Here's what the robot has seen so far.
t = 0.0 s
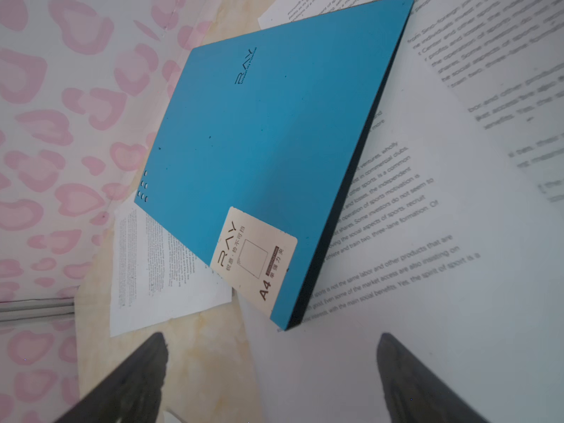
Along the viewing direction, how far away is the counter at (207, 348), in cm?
It's about 23.4 cm away.
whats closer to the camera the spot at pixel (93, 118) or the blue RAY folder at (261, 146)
Looks like the blue RAY folder at (261, 146).
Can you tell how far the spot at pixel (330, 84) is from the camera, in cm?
Its depth is about 18.9 cm.
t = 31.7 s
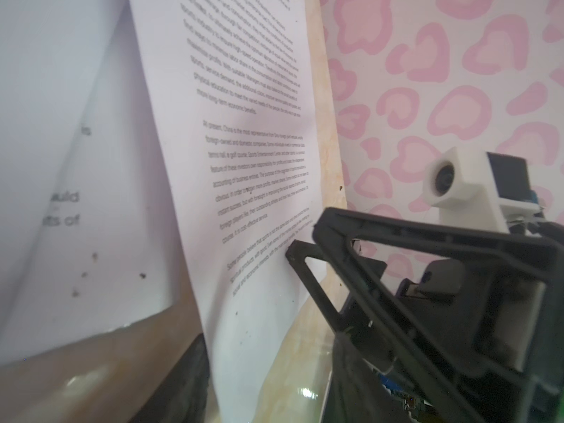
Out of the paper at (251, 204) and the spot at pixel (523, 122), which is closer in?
The paper at (251, 204) is nearer the lens.
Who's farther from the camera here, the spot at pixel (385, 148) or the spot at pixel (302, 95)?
Looks like the spot at pixel (385, 148).
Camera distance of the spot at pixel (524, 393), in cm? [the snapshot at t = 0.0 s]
Maybe 11.1 cm.
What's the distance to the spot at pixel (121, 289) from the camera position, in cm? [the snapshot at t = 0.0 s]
Roughly 37.0 cm from the viewpoint.
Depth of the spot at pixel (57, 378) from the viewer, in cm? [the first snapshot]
The depth is 46.2 cm.
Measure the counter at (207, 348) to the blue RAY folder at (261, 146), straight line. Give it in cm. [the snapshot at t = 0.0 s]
~19.3 cm
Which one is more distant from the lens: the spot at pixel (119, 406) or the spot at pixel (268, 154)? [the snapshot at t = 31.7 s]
The spot at pixel (268, 154) sits farther back.
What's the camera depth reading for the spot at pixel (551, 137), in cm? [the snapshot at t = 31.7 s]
32.6 cm, roughly.
